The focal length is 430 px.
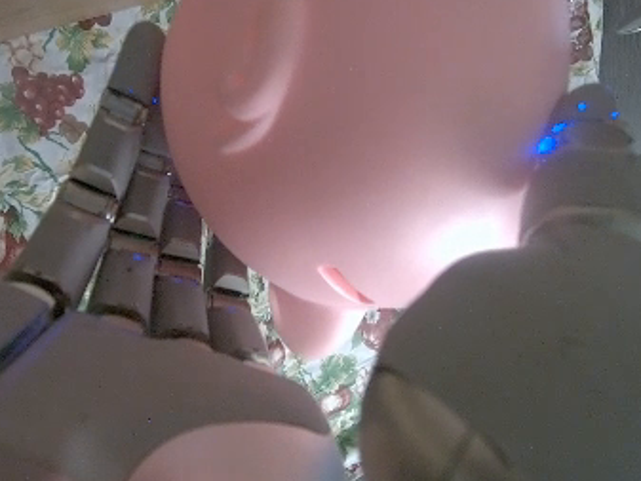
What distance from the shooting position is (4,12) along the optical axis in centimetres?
41.2

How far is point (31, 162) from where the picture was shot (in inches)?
20.44

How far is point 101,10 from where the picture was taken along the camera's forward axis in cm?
52.2

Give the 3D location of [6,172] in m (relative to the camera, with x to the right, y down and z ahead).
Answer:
(-0.419, -0.085, 0.507)

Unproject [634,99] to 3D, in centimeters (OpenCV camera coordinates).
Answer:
(120.6, -51.4, 190.1)

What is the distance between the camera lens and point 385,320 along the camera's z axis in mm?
826

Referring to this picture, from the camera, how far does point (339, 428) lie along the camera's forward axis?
0.82 meters

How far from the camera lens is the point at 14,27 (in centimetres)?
46.1

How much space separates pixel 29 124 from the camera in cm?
51.3

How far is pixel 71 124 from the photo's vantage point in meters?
0.54

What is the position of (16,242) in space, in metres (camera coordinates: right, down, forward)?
(-0.418, 0.002, 0.523)

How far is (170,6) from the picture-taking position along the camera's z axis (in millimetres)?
584
